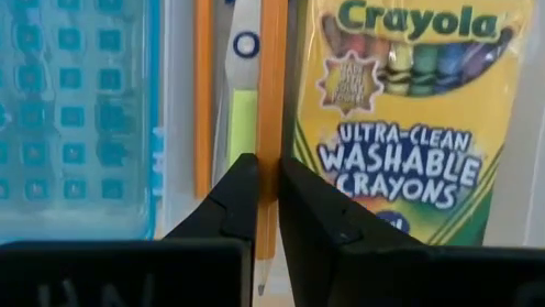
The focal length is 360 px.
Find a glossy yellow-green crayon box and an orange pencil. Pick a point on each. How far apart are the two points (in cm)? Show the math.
Glossy yellow-green crayon box: pixel (412, 50), depth ≈ 11.6 cm
Orange pencil: pixel (204, 10), depth ≈ 14.1 cm
Difference in the image plane ≈ 7.3 cm
Depth difference = 14.1 - 11.6 = 2.5 cm
Straight-line distance = √(difference in the image plane² + depth difference²) = √(7.3² + 2.5²) = 7.7 cm
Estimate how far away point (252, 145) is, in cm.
14.2
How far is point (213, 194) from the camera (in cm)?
7.9
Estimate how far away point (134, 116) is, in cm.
15.8
